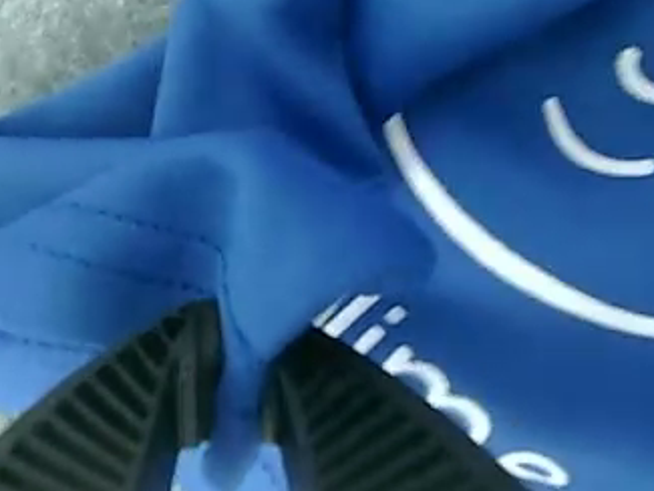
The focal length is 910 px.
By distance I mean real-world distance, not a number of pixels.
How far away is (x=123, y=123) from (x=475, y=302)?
0.066 metres

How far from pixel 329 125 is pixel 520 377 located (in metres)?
0.053

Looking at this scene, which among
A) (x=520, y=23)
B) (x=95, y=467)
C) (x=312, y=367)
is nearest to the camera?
(x=95, y=467)

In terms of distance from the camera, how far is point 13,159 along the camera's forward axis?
0.146m

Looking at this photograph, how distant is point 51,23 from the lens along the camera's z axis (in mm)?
168

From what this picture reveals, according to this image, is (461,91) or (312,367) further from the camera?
(461,91)

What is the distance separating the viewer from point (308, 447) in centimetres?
10.5

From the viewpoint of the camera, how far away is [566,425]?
0.507 ft

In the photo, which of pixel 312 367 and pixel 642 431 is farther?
pixel 642 431

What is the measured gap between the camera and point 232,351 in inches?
5.06

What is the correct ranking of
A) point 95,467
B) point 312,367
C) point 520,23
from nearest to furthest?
1. point 95,467
2. point 312,367
3. point 520,23

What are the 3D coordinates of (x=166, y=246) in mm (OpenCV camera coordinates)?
(-25, 0, 140)

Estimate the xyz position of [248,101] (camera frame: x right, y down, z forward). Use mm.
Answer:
(-12, -22, 138)

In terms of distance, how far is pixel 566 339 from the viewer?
0.154 m

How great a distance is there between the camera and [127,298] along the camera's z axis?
0.467ft

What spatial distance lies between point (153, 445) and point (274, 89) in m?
0.059

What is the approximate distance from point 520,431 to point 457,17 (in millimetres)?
69

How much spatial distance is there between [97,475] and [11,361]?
6.0 cm

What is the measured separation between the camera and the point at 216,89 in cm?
13.8

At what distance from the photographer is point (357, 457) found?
102mm

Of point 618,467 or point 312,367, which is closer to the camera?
point 312,367

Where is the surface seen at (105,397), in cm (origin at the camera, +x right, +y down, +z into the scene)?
(-2.6, 1.8, 10.8)
